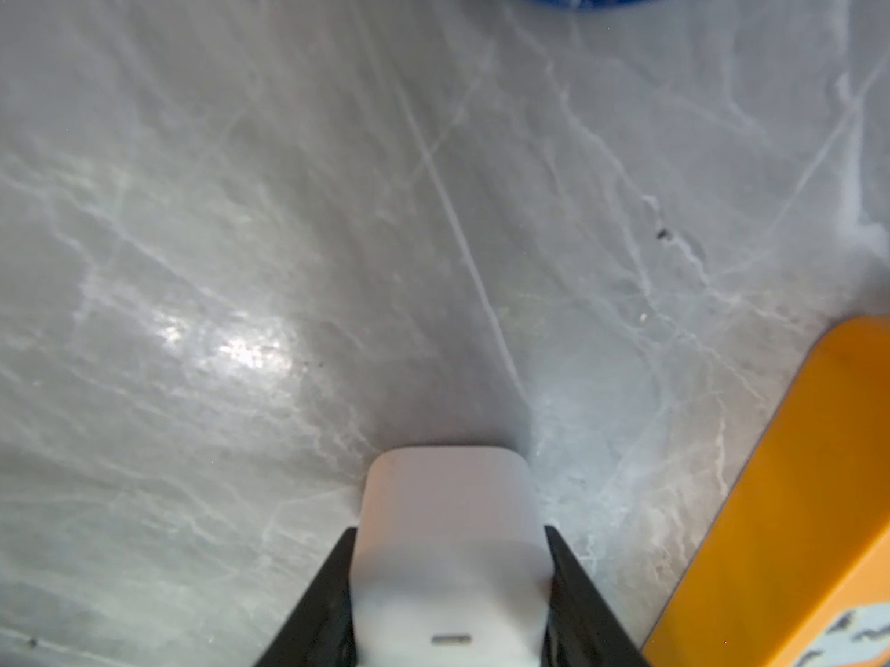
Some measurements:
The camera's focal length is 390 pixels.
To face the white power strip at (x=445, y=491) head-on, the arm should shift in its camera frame up.
